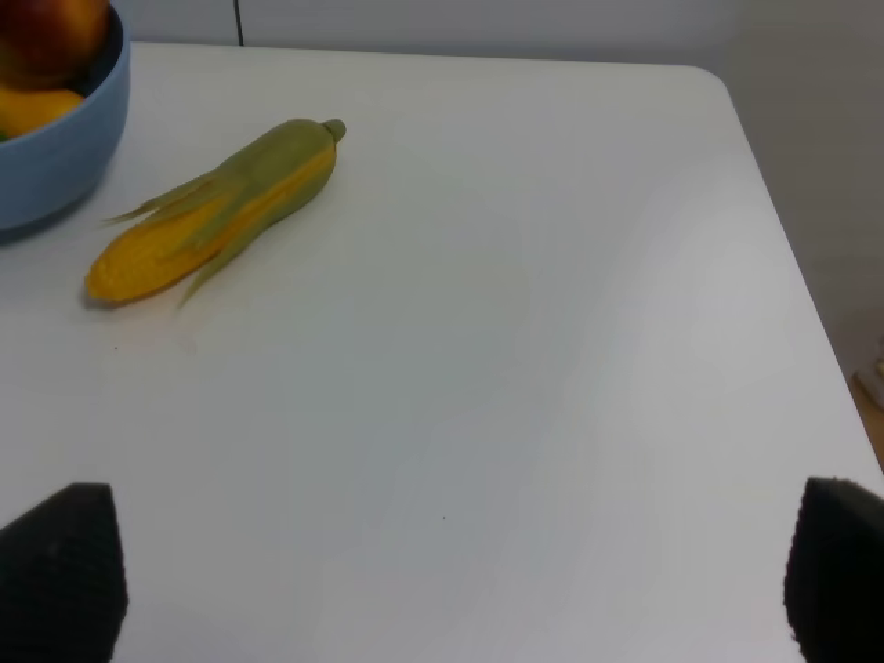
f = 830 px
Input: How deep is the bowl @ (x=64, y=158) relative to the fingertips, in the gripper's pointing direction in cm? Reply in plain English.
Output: Around 38.3 cm forward.
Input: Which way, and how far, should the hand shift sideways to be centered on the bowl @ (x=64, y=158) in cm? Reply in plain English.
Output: From here, 21.6 cm to the left.
